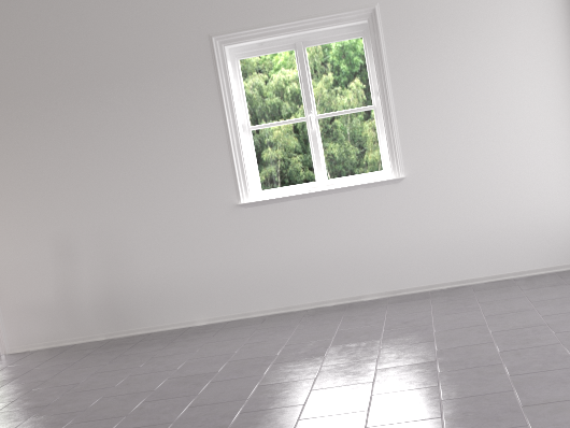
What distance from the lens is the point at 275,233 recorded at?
23.3 ft

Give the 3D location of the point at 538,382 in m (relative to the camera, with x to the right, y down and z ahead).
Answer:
(1.06, 0.70, 3.91)

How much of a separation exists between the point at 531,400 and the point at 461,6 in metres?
3.86

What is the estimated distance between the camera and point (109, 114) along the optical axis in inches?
284

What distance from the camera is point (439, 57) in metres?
6.87

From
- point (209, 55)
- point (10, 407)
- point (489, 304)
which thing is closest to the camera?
point (10, 407)

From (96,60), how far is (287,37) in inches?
55.9

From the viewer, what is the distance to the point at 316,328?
619cm

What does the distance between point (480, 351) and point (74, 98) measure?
12.8 ft

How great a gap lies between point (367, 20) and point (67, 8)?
86.6 inches

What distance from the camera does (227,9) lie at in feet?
23.1

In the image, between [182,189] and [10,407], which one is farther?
[182,189]

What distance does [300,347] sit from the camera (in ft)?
18.4

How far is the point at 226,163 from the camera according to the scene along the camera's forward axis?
7.13 meters

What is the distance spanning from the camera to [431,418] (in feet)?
12.0

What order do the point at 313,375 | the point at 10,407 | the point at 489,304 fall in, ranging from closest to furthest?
1. the point at 313,375
2. the point at 10,407
3. the point at 489,304

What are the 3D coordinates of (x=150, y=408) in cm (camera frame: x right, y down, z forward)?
(-67, 96, 469)

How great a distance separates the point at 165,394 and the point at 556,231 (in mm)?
3297

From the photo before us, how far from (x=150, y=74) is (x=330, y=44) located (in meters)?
1.35

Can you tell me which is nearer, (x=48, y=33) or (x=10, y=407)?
(x=10, y=407)

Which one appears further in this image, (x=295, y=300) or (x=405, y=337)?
(x=295, y=300)

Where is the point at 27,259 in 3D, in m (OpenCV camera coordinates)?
(-1.97, 0.35, 7.38)

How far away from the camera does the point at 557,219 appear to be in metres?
6.82
